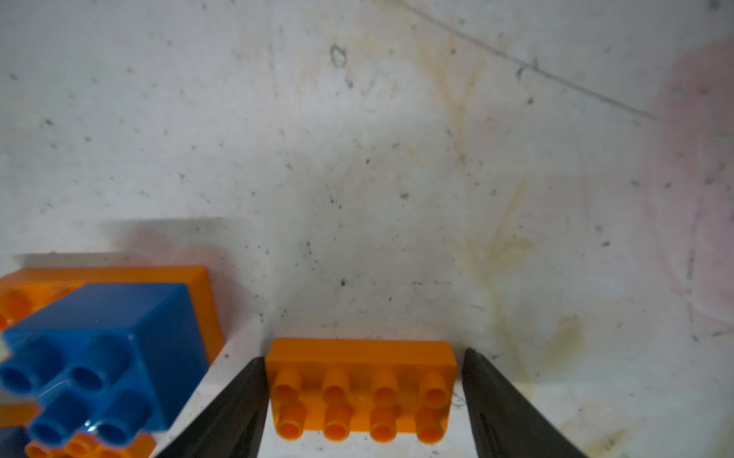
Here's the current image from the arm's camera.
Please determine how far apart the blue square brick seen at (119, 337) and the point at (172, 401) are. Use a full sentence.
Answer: Between the blue square brick seen at (119, 337) and the point at (172, 401), the distance is 2.3 centimeters.
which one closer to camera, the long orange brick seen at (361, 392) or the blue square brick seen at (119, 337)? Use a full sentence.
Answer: Between the long orange brick seen at (361, 392) and the blue square brick seen at (119, 337), the one that comes first in depth is the blue square brick.
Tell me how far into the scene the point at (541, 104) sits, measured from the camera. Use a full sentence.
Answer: The z-distance from the camera to the point at (541, 104) is 6.8 centimeters.
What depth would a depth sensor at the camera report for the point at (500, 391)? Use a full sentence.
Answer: The distance from the camera to the point at (500, 391) comes out to 7.3 centimeters.
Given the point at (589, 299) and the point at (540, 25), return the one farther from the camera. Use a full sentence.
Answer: Looking at the point at (589, 299) and the point at (540, 25), the one further back is the point at (589, 299).
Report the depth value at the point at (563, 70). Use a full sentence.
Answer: The estimated depth of the point at (563, 70) from the camera is 6.6 centimeters.
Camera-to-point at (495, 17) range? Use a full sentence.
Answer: The z-distance from the camera to the point at (495, 17) is 6.3 centimeters.
